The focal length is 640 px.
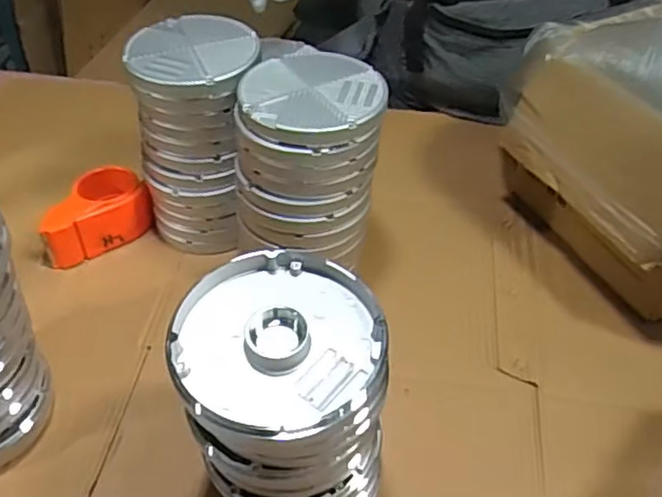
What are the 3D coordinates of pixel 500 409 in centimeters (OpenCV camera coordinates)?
(16.1, 15.3, 62.0)

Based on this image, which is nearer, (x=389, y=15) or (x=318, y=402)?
(x=318, y=402)

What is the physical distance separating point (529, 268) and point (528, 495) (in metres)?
0.258

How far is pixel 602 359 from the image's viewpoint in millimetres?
642

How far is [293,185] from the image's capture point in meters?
0.607

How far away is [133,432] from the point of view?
0.592 meters

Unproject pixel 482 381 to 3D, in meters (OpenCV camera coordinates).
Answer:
(0.148, 0.131, 0.639)

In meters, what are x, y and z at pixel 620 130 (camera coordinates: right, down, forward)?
(0.258, -0.106, 0.589)

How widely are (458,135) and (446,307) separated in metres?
0.290

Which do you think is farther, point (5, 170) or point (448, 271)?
point (5, 170)

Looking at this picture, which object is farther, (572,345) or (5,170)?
(5,170)

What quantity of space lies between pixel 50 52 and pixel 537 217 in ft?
3.755

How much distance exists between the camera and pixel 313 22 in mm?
1706

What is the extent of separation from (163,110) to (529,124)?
0.381 m

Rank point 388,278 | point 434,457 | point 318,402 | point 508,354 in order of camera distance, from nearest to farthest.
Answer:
point 318,402, point 434,457, point 508,354, point 388,278

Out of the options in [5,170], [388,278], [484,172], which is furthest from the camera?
[5,170]

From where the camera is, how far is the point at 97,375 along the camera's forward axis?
2.078 ft

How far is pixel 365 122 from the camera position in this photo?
0.557 m

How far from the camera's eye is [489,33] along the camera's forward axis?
0.818 metres

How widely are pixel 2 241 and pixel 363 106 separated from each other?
1.043 ft

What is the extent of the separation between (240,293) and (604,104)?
1.252 ft

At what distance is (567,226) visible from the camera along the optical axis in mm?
745

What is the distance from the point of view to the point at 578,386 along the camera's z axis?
0.624m
